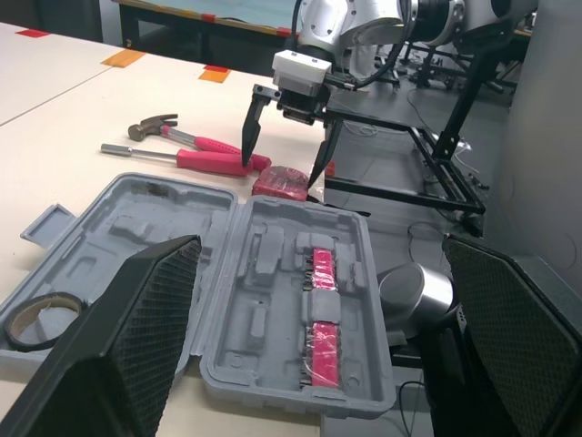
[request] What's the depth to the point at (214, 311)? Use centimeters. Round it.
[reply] Around 24 centimeters
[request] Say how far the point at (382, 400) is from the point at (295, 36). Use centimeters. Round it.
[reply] Around 35 centimeters
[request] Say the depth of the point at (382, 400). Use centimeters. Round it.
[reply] Around 21 centimeters
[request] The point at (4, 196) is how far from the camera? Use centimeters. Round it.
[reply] Around 32 centimeters
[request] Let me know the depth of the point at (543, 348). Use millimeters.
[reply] Around 63 millimeters
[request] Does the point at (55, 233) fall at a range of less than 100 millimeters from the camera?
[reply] No
